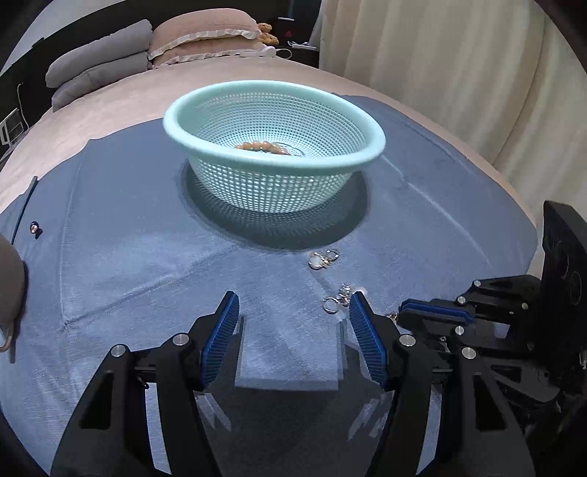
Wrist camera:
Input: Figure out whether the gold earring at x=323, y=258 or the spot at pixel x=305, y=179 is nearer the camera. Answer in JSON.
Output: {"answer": "spot at pixel x=305, y=179"}
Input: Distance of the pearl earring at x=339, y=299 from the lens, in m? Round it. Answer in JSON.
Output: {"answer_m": 0.16}
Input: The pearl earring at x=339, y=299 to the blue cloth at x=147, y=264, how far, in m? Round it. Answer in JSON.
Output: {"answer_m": 0.15}
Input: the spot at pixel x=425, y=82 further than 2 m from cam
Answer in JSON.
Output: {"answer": false}
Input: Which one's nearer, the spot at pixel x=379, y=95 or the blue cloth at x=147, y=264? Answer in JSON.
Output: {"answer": "blue cloth at x=147, y=264"}
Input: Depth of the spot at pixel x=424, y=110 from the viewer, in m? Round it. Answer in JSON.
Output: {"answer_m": 0.93}
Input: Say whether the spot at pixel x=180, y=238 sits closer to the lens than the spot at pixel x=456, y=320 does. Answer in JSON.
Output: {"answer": false}
